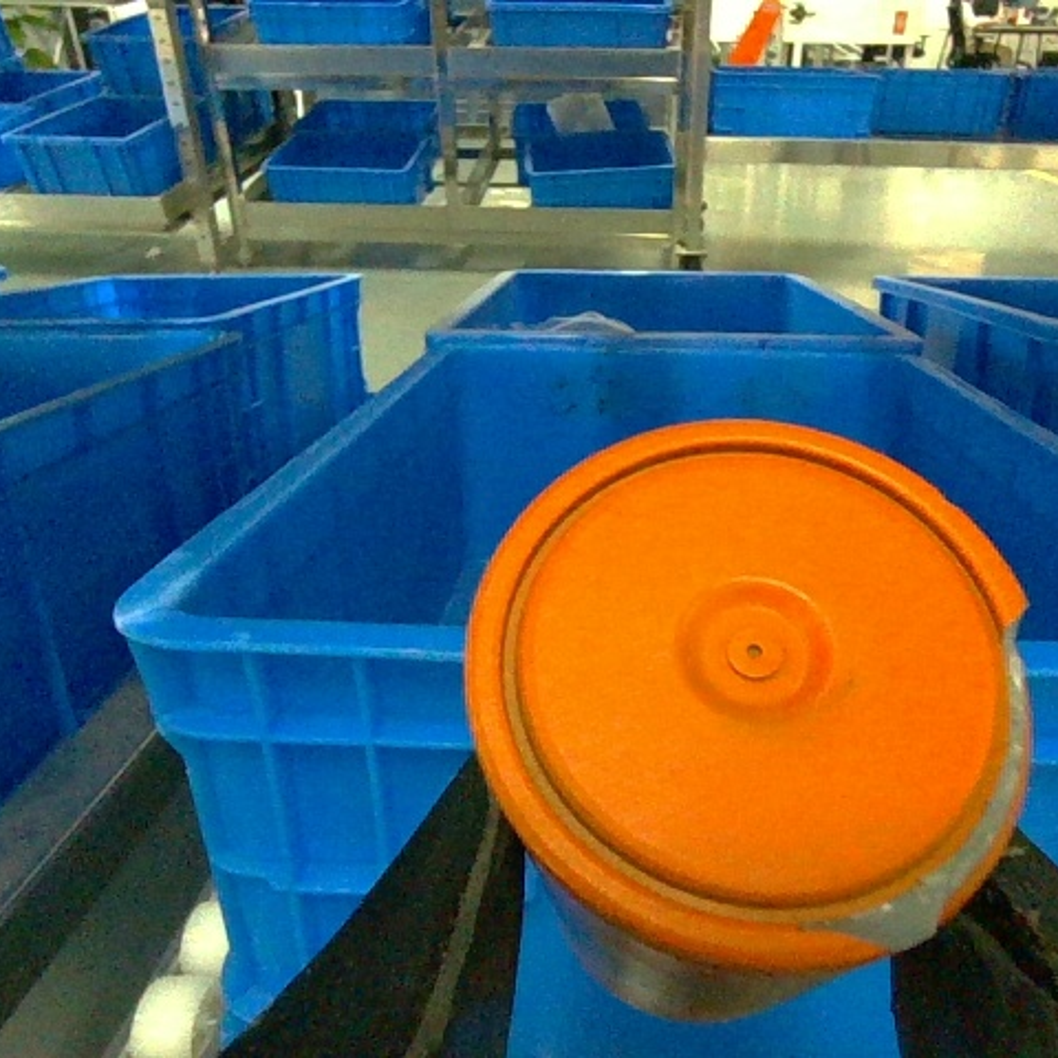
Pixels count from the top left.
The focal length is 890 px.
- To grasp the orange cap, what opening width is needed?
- 0.041 metres
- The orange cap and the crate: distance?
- 0.553 metres
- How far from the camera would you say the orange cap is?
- 0.064 metres
